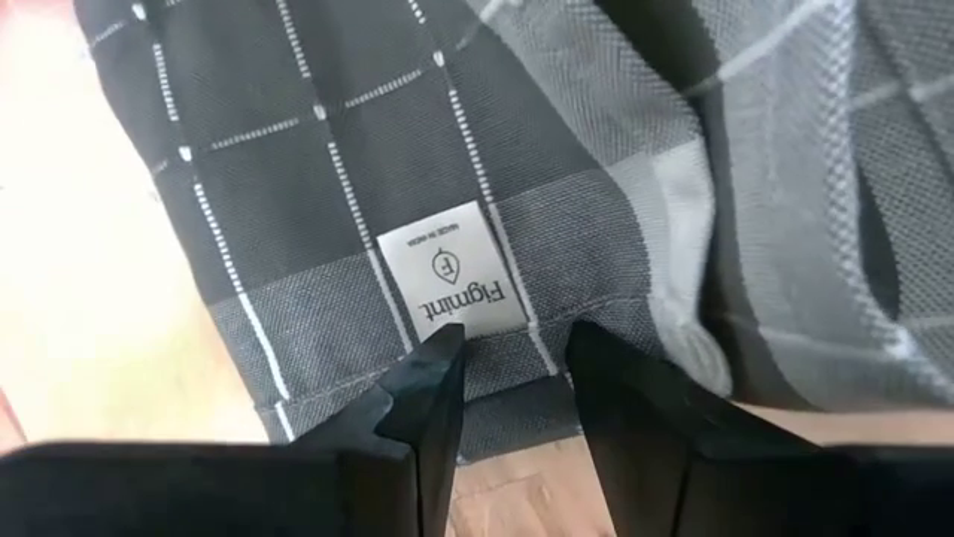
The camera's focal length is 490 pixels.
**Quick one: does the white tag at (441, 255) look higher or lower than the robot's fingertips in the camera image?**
higher

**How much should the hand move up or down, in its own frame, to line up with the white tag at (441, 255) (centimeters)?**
2.1 centimeters up

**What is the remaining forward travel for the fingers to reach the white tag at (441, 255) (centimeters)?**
around 0.6 centimeters

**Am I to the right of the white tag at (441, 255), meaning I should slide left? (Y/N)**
Y

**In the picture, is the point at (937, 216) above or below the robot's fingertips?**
above

